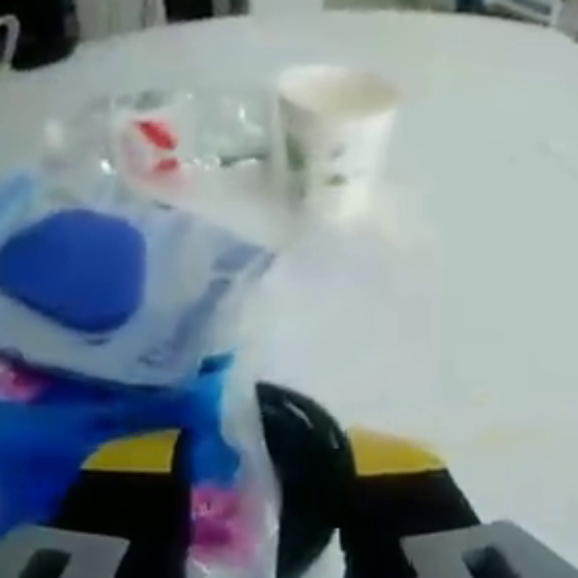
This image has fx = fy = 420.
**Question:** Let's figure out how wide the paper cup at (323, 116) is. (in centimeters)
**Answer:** Around 5.8 centimeters.

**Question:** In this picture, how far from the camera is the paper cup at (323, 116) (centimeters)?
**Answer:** Around 20.6 centimeters.

